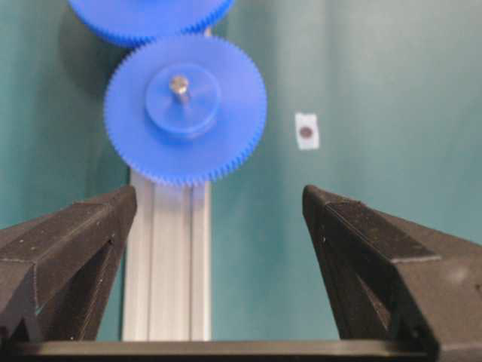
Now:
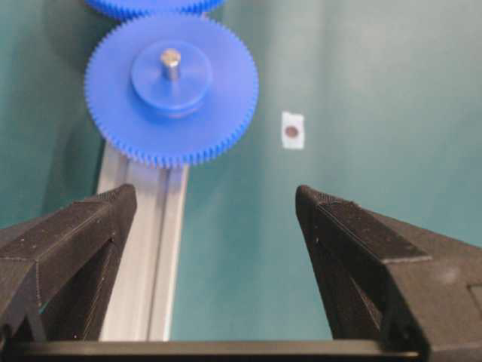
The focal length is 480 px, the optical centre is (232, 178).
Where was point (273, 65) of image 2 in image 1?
[282, 69]
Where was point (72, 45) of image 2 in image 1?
[90, 76]
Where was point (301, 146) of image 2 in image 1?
[317, 146]
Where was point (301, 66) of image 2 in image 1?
[310, 67]
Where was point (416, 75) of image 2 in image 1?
[426, 59]
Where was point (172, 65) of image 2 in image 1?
[180, 91]
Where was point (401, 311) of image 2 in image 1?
on the gripper
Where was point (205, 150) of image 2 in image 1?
[222, 167]
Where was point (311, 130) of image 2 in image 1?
[325, 130]
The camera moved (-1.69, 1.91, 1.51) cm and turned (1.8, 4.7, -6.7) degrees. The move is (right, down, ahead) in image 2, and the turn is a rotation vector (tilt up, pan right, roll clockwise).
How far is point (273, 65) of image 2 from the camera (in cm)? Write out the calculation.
Match in image 1: (282, 69)
Lens distortion: small
With the camera's turn undone = (282, 69) rotated by (-1.8, -4.7, 6.7) degrees = (254, 90)
Disparity in y = 90 − 65 = 25 px
Pixels from centre = 90 − 178 = -88 px
Depth = (focal length × move down − pixels from centre × move ahead) / disparity = (480 × 1.91 − (-88) × 1.51) / 25 = (916.8 − (-132.88)) / 25 = 1049.68 / 25 = 42.0 cm
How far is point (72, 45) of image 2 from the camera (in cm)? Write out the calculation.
Match in image 1: (90, 76)
Lens distortion: small
With the camera's turn undone = (90, 76) rotated by (-1.8, -4.7, 6.7) degrees = (60, 71)
Disparity in y = 71 − 45 = 26 px
Pixels from centre = 71 − 178 = -107 px
Depth = (focal length × move down − pixels from centre × move ahead) / disparity = (480 × 1.91 − (-107) × 1.51) / 26 = (916.8 − (-161.57)) / 26 = 1078.37 / 26 = 41.5 cm
